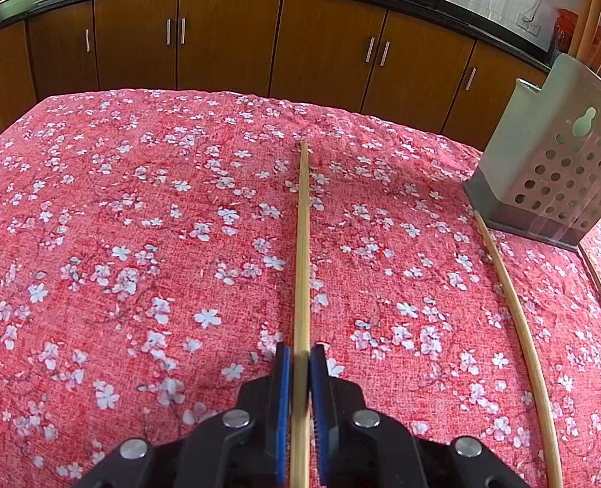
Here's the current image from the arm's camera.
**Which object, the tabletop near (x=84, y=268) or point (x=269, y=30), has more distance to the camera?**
Point (x=269, y=30) is further away.

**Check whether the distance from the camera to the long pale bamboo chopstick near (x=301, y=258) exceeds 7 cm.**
yes

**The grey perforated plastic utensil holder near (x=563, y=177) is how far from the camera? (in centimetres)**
Around 18.4 cm.

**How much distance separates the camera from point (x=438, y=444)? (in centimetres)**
Roughly 6.8 cm from the viewpoint.

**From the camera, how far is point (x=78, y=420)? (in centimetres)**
9.3 cm, roughly.

